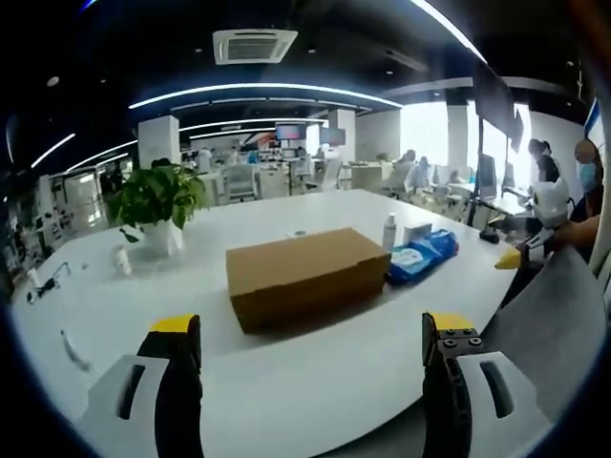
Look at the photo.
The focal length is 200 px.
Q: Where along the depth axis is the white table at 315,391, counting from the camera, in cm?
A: 20.1 centimeters.
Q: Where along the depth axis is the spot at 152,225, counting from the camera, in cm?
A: 46.2 centimeters.
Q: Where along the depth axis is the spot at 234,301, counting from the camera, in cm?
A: 26.6 centimeters.
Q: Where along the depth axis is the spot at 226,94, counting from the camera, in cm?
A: 382.2 centimeters.
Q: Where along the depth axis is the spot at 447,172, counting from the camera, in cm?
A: 358.9 centimeters.
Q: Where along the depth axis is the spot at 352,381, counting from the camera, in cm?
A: 21.4 centimeters.
